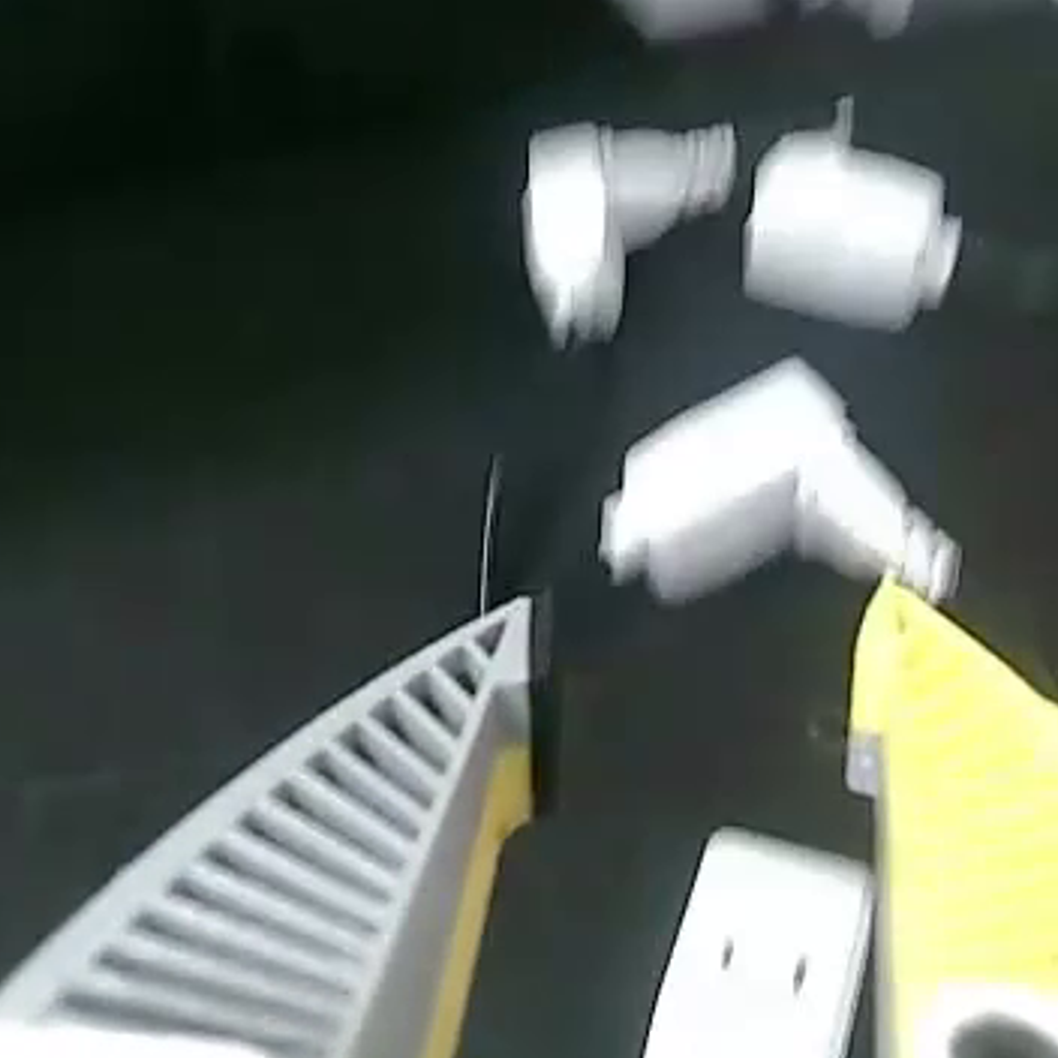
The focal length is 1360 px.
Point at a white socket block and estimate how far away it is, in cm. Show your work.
Location: (746, 984)
Edge pixels: (665, 972), (852, 1019)
Span in the image = √((852 − 665)² + (1019 − 972)²) = 193 px
Real span ≈ 3.1 cm
Distance = focal length × real span / span in the image = 1360 × 3.1 / 193 = 21.8 cm
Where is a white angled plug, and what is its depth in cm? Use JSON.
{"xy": [740, 503], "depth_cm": 29.5}
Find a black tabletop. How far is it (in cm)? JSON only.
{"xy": [52, 467], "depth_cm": 33.1}
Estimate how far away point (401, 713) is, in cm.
10.5
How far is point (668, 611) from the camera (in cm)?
28.6
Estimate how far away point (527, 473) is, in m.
0.316
